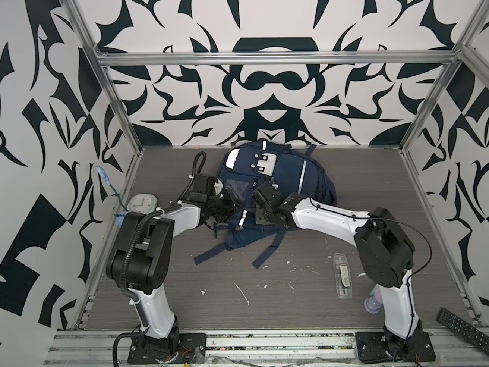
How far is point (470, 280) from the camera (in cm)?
90.9
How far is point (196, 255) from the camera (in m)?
0.920
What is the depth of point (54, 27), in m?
0.789
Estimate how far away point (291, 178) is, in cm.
103.5
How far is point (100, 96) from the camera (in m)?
1.012
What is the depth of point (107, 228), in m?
1.045
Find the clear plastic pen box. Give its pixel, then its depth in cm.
(343, 283), 85.4 cm
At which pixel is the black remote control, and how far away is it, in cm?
(482, 341), 75.5 cm
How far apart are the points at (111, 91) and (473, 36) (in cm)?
122.9
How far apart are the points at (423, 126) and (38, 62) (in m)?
1.326
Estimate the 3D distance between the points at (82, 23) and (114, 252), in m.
0.754
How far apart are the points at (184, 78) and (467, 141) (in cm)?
99.0
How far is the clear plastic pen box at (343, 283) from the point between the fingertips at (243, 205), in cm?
39.9
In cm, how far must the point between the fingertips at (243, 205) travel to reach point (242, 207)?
2.1
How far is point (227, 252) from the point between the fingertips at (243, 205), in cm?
16.3
